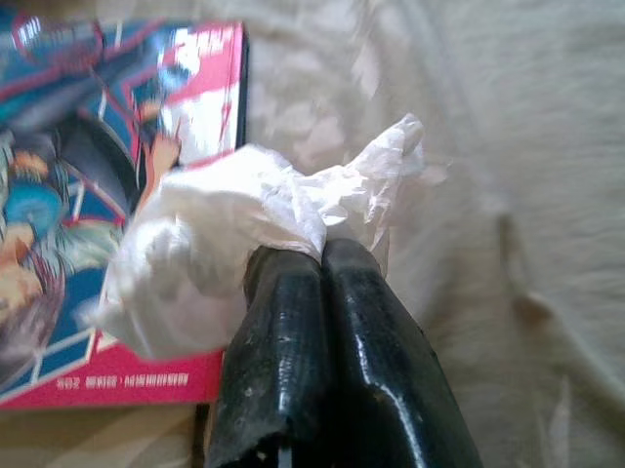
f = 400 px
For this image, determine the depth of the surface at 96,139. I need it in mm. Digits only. 192
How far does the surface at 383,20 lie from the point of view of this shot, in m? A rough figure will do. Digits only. 0.23
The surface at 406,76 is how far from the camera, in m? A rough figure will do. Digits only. 0.21
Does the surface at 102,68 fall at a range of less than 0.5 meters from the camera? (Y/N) Y
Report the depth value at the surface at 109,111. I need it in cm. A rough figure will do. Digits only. 20
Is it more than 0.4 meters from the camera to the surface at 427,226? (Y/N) N
